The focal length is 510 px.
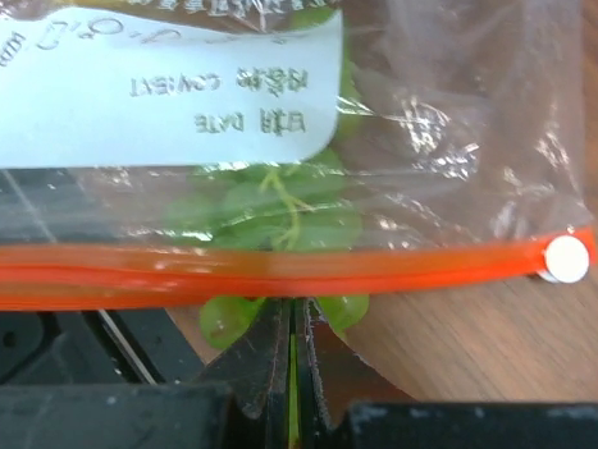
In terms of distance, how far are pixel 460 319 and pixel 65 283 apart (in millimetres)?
137

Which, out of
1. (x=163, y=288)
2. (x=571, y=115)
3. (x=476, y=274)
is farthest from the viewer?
(x=571, y=115)

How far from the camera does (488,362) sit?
184 mm

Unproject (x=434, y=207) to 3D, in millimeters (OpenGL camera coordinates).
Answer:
(49, 6, -182)

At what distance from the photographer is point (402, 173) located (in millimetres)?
182

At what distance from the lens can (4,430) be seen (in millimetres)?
31

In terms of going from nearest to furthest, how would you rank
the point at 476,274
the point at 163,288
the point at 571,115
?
the point at 163,288 < the point at 476,274 < the point at 571,115

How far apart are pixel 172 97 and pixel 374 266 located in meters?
0.078

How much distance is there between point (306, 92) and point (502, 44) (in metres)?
0.098

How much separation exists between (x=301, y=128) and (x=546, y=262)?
98 millimetres

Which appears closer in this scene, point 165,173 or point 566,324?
point 165,173

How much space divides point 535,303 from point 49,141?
0.569 ft

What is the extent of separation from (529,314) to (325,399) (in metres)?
0.139

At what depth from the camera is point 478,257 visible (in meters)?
0.170

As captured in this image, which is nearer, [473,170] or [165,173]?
[165,173]

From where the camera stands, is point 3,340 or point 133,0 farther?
point 3,340

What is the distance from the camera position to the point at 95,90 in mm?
145

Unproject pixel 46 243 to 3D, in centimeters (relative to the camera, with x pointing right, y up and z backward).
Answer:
(-7.5, -0.6, -14.8)

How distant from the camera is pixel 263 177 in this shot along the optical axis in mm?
151

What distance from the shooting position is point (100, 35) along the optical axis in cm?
14.8

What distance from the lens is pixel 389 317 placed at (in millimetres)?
191

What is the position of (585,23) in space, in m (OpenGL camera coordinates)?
(0.114, 0.080, -0.200)

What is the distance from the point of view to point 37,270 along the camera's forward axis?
0.144m
